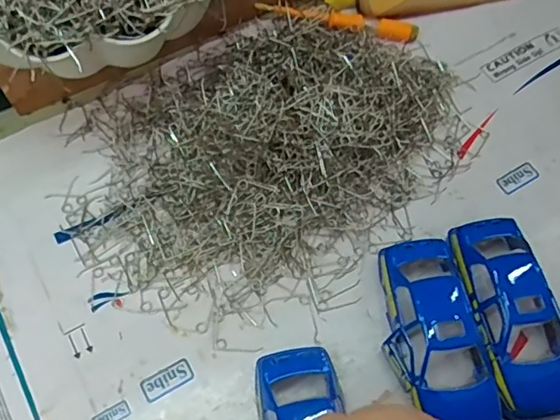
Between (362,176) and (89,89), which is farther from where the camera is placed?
(89,89)

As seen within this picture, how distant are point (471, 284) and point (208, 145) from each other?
0.662 ft

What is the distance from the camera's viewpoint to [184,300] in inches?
14.51

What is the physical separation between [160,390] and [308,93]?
0.231 m

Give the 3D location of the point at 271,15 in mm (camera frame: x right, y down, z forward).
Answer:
(-8, -173, 483)

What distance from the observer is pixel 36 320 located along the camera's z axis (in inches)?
14.19

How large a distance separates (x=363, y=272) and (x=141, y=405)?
0.567 feet

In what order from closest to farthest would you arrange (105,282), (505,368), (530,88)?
1. (505,368)
2. (105,282)
3. (530,88)

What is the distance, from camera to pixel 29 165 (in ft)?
1.366

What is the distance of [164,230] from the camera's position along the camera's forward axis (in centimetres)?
38.9

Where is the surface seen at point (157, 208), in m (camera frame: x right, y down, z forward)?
(-0.090, -0.001, 0.395)

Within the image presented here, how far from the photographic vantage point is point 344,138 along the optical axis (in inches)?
15.59

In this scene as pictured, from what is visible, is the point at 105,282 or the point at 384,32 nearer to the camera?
the point at 105,282

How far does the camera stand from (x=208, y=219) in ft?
1.266

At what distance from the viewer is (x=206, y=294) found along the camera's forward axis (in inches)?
14.60

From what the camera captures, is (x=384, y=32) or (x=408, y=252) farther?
(x=384, y=32)

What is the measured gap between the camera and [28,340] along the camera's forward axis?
1.164 ft

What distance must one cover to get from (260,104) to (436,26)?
0.193 meters

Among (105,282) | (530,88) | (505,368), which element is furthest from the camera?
(530,88)

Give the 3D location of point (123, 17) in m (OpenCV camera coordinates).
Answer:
(-0.093, -0.114, 0.319)

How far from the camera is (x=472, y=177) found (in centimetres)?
41.9

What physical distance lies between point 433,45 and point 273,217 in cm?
22.1
